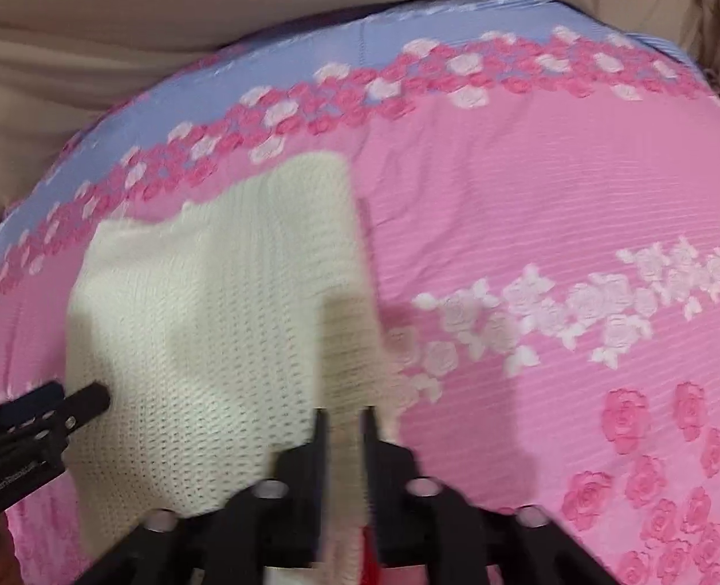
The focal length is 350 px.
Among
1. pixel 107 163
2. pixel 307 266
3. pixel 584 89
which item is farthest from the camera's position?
pixel 107 163

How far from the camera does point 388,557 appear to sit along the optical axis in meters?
0.059

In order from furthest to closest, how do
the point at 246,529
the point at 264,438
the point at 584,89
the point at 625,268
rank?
the point at 584,89
the point at 625,268
the point at 264,438
the point at 246,529

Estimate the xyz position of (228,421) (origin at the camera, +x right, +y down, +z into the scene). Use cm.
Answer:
(-5.8, 5.6, 14.2)

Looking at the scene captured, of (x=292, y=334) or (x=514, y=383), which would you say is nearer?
(x=292, y=334)

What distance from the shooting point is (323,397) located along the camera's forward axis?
135 millimetres

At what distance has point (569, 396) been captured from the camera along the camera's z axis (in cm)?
17.0

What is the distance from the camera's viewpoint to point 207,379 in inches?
5.99

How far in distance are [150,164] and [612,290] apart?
0.466 metres

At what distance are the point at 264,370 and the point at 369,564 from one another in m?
0.122

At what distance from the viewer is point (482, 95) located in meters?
0.277

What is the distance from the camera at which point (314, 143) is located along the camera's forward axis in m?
0.292

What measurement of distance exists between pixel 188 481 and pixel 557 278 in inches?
9.31

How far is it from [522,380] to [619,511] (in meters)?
0.106

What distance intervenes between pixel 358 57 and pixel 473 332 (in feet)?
1.073

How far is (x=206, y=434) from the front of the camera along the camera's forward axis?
5.56 inches

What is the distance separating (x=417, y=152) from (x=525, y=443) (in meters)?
0.218

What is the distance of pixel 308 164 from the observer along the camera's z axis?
181 mm

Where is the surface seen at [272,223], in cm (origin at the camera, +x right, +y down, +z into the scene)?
(-4.5, -3.6, 17.8)

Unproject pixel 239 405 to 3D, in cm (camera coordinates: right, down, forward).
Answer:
(-5.3, 4.9, 14.3)

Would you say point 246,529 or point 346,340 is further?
point 346,340

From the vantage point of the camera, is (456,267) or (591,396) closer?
(591,396)

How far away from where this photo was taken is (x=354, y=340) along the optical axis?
0.144 meters
